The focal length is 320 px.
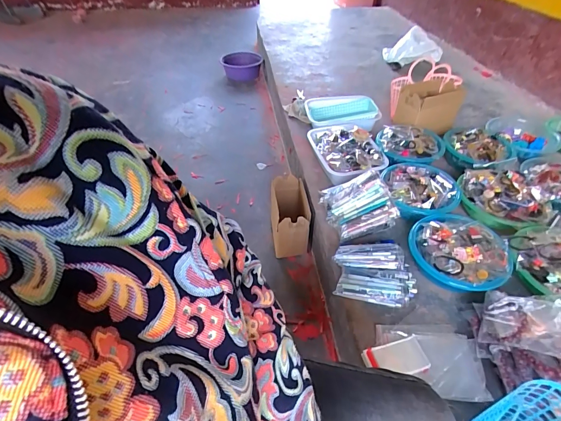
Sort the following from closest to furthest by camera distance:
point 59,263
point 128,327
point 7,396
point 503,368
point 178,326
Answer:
point 7,396 → point 59,263 → point 128,327 → point 178,326 → point 503,368

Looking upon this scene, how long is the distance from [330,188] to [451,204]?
1.100ft

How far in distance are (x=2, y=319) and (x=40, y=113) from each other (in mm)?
101

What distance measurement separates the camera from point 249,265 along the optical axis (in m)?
0.359

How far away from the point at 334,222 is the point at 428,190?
11.25 inches

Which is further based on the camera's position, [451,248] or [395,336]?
[451,248]

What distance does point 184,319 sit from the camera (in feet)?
0.668

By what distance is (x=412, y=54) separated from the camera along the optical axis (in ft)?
5.177

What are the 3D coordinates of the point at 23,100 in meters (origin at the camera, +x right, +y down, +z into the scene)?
(-0.125, -0.053, 0.155)

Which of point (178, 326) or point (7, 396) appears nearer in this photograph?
point (7, 396)

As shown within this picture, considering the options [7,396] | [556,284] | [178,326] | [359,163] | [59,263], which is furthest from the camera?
[359,163]

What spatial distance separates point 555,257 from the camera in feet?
2.387

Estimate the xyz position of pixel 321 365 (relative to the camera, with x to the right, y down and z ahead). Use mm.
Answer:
(56, 212, 436)

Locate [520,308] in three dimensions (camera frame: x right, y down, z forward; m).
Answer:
(0.484, 0.198, 0.641)

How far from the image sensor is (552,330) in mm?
597

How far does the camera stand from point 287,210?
1.150 m

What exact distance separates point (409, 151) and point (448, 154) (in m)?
0.150

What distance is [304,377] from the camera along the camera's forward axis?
321 millimetres

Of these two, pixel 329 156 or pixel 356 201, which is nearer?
pixel 356 201

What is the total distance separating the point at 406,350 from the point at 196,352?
596mm

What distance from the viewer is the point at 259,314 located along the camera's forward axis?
328mm

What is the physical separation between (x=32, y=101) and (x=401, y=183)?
896 mm

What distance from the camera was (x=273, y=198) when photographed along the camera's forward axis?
1.072 metres
